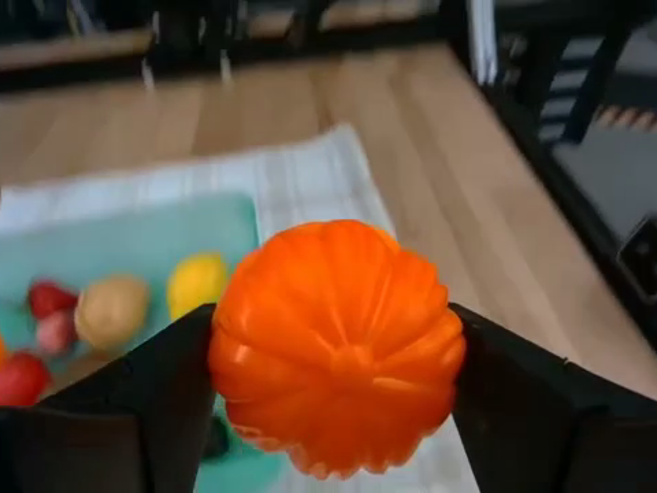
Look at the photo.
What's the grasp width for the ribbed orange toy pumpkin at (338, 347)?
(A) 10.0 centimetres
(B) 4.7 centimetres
(B)
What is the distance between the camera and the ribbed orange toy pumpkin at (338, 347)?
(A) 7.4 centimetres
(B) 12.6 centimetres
(A)
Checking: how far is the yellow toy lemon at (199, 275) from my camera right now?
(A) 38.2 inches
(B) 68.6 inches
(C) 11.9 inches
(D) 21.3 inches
(C)
